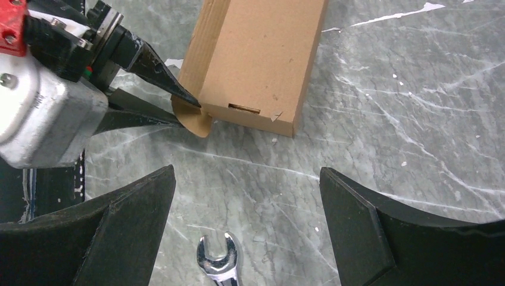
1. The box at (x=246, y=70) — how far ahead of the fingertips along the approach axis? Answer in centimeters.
About 12.3 centimeters.
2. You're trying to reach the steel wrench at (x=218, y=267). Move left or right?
Left.
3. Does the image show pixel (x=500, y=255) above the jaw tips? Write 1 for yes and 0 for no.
0.
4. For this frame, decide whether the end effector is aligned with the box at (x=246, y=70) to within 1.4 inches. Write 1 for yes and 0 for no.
1
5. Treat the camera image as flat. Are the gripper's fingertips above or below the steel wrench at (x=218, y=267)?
Above.
